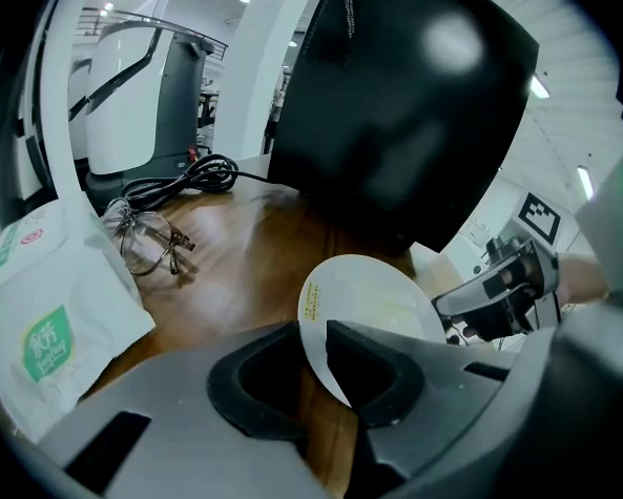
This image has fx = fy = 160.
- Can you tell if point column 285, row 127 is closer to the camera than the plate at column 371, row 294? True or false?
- false
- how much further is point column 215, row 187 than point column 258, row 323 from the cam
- around 10.4cm
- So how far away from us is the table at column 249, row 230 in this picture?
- around 19.9cm
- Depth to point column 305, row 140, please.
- around 25.7cm
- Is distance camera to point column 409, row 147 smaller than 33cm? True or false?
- true
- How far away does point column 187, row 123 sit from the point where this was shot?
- around 82.1cm
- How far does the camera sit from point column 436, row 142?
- around 17.8cm
